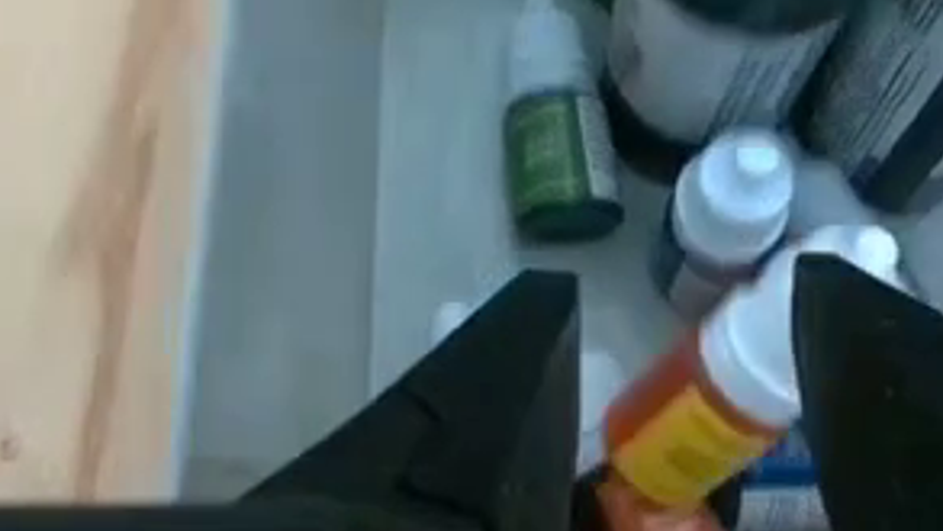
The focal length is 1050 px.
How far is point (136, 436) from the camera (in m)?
0.173
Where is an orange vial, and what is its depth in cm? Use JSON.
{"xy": [706, 410], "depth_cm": 13.1}
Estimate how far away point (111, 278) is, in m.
0.184
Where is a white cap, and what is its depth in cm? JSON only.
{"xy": [728, 210], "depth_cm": 14.8}
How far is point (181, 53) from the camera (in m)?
0.203
